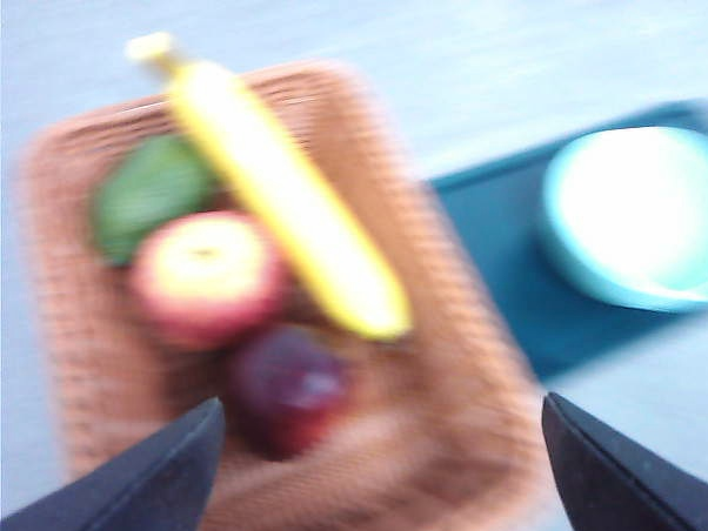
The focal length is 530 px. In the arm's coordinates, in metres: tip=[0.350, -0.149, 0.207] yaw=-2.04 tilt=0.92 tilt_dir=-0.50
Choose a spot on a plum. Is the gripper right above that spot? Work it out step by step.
Plum: pixel (287, 387)
Spot straight below the gripper: (375, 520)
Error right in the picture ≈ -0.040 m
Error up in the picture ≈ 0.046 m
Picture right, in the arm's axes = (cos(yaw), sin(yaw)) = (cos(-2.04), sin(-2.04)) = (-0.452, -0.892)
Picture up, in the arm's axes = (-sin(yaw), cos(yaw)) = (0.892, -0.452)
Move = error right * picture right + error up * picture up = -0.040 * (-0.452, -0.892) + 0.046 * (0.892, -0.452) = (0.059, 0.015) m
New position = tip + move = (0.350, -0.149) + (0.059, 0.015) = (0.409, -0.134) m
Distance to move = sqrt(0.059^2 + 0.015^2) = 0.061 m
Lined up (within 0.02 m)? 0.061 >= 0.02, so no
